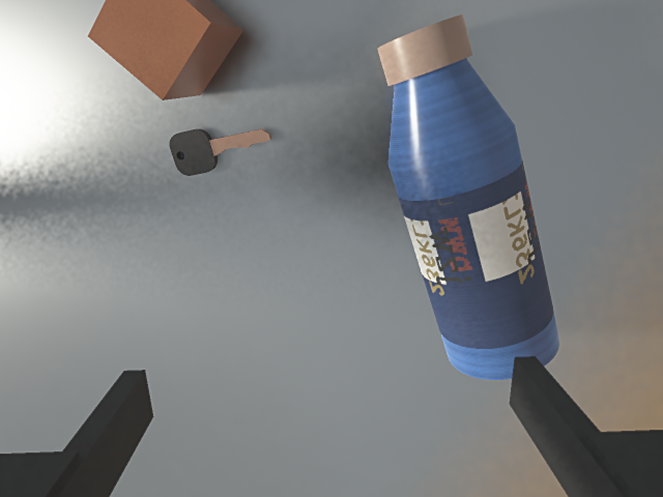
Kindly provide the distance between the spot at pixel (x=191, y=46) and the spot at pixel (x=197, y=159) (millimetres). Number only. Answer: 57
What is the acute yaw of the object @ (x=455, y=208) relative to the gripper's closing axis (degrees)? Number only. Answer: 72
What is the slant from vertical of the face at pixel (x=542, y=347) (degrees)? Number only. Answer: 54
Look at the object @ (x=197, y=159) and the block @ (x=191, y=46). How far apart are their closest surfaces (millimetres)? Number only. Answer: 14
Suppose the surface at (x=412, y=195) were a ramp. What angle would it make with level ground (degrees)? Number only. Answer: 48
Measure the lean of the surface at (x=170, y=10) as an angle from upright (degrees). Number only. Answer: 90
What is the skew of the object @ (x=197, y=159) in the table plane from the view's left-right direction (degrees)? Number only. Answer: 12
